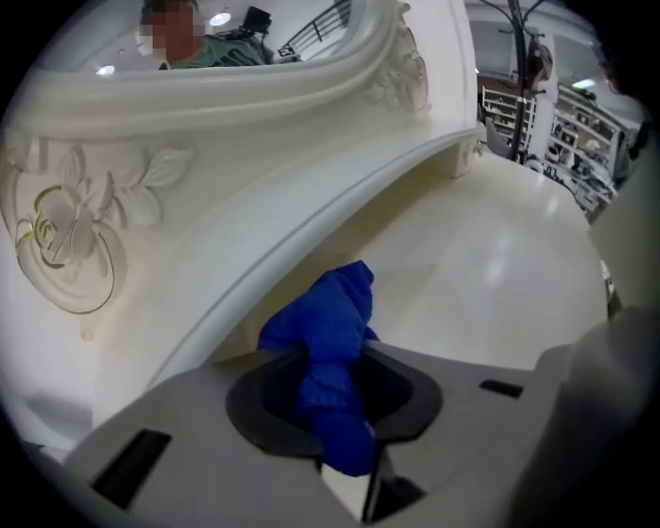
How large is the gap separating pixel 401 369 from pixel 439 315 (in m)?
0.079

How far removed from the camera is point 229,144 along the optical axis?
4.05 inches

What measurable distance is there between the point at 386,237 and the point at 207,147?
197 mm

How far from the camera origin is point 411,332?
110 mm

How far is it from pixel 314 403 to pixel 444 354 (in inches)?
4.00

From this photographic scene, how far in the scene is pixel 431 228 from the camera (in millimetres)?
164

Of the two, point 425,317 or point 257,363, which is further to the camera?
point 425,317

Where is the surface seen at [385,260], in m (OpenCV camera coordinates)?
(0.057, -0.004, 0.154)

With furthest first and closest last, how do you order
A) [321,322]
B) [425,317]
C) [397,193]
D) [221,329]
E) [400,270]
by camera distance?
1. [397,193]
2. [400,270]
3. [425,317]
4. [321,322]
5. [221,329]

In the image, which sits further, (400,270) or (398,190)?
(398,190)

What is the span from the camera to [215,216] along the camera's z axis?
0.115 metres

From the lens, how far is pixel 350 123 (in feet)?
0.517

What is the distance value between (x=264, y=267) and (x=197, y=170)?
12.3 centimetres

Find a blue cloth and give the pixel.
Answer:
(325,321)

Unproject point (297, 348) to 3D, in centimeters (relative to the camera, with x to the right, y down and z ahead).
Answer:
(-1.8, 4.8, 8.1)

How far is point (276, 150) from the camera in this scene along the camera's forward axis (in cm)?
13.1

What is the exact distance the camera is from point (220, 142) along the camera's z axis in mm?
97

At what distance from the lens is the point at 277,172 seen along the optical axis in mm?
137
